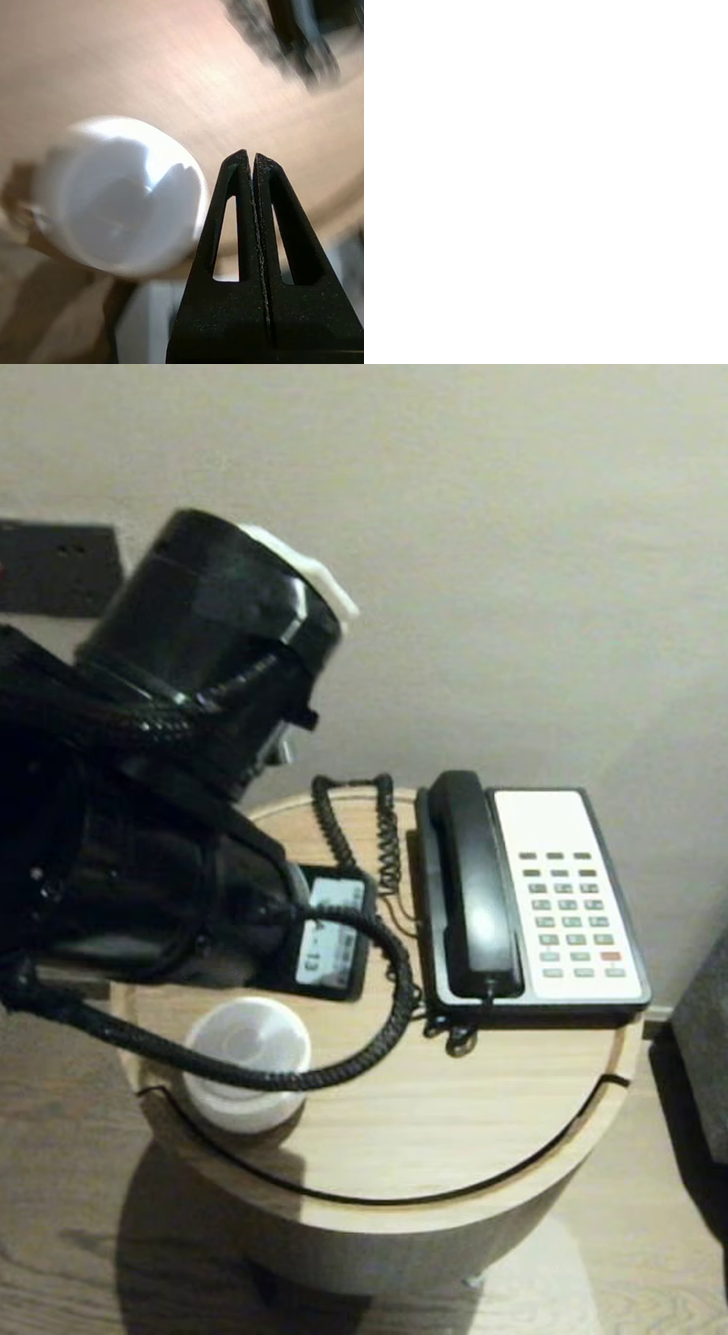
Relative to the camera, pixel (329, 3) sits at a depth of twenty-one centimetres.
Relative to the camera, pixel (101, 115) sits at a depth of twenty-four centimetres.
Relative to the camera, pixel (126, 17) sits at a depth of twenty-three centimetres.
Relative to the camera, pixel (228, 82) sits at a depth of twenty-four centimetres.
